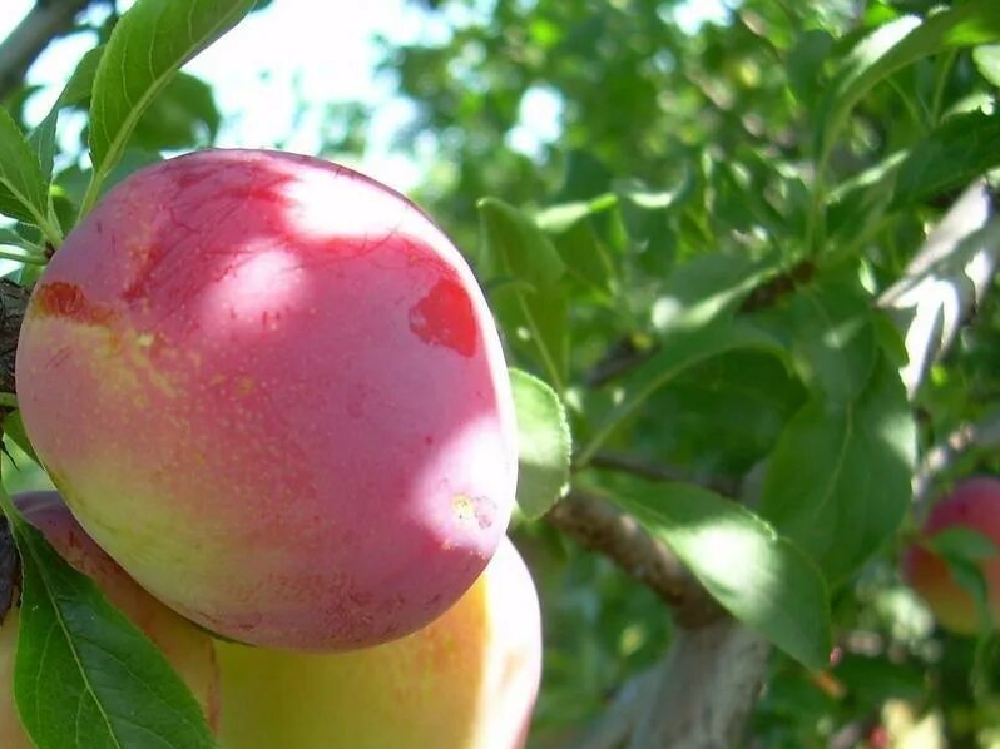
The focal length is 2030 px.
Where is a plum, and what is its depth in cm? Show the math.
Pixel: (273, 398)
Endpoints: (98, 209), (454, 601)
Size in the image = √((454 - 98)² + (601 - 209)²) = 530 px
Actual size ≈ 5.2 cm
Depth = focal length × actual size / size in the image = 2030 × 5.2 / 530 = 19.9 cm
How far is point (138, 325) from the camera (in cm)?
19.7
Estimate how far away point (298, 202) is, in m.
0.20
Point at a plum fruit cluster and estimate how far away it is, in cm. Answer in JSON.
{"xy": [219, 536], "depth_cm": 19.7}
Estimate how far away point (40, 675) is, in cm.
20.9
